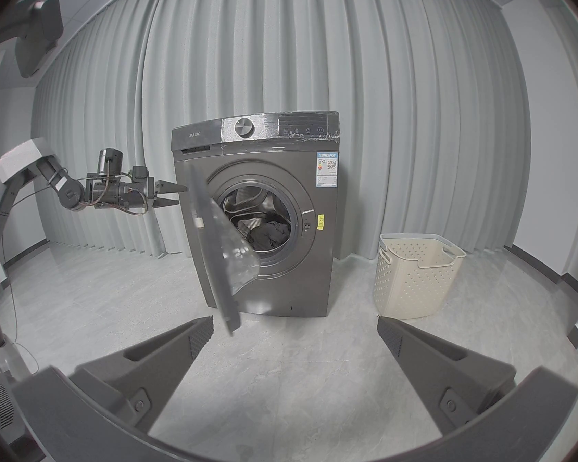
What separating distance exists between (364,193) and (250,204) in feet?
2.44

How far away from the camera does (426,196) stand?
1.05 meters

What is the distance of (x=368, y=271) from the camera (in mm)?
1111

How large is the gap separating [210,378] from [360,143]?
141.6cm

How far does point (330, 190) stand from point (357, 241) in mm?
823

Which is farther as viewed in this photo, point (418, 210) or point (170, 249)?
point (170, 249)

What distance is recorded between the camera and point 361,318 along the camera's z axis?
759 mm

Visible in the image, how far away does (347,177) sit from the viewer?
3.408ft

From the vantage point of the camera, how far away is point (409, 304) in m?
0.67

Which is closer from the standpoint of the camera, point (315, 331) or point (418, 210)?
point (315, 331)

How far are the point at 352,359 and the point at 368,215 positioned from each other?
895 mm

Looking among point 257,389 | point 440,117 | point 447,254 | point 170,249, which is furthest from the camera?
point 170,249

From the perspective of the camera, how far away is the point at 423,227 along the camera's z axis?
1137 mm

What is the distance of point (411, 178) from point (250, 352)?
1.34m

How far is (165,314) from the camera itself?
2.510ft

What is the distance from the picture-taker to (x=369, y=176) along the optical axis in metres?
1.07

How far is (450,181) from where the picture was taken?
0.97 m

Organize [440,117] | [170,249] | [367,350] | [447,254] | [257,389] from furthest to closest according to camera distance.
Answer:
[170,249] > [440,117] > [447,254] > [367,350] > [257,389]

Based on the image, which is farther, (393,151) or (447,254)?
(393,151)

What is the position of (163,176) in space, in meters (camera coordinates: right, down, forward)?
(-0.942, -0.410, 1.136)

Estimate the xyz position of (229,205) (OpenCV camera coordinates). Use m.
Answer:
(-0.318, -0.134, 0.915)

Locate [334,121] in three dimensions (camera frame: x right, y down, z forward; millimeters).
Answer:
(136, -332, 476)

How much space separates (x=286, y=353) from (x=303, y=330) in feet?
0.43
